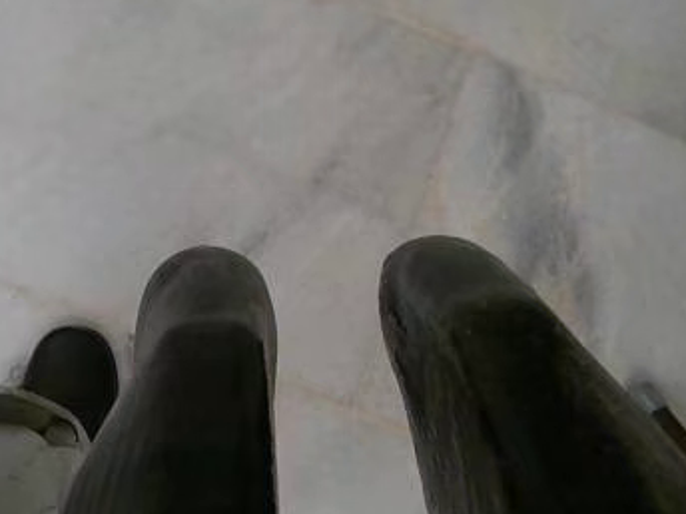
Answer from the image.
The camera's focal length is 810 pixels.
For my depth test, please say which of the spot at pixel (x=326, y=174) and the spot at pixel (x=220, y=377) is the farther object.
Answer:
The spot at pixel (x=326, y=174).
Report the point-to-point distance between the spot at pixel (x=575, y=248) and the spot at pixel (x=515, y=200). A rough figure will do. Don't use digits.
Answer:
Seven centimetres.
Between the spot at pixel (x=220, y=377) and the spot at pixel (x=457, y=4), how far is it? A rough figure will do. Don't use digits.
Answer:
Sixty-nine centimetres.
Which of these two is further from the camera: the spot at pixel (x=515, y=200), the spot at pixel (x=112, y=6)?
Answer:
The spot at pixel (x=515, y=200).
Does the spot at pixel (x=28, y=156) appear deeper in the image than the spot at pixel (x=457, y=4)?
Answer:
No.
